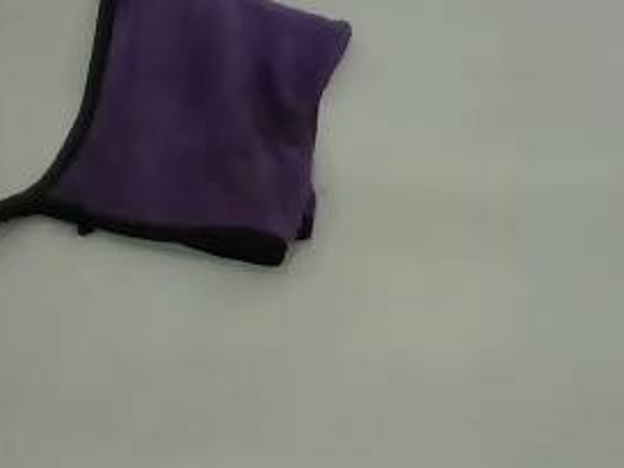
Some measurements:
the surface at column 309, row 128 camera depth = 56.7 cm
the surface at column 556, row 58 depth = 58.7 cm
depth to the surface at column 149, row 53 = 58.0 cm
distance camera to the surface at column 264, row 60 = 57.7 cm
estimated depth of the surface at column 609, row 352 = 51.5 cm
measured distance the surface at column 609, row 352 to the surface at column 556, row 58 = 13.8 cm
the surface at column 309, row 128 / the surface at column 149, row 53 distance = 7.5 cm
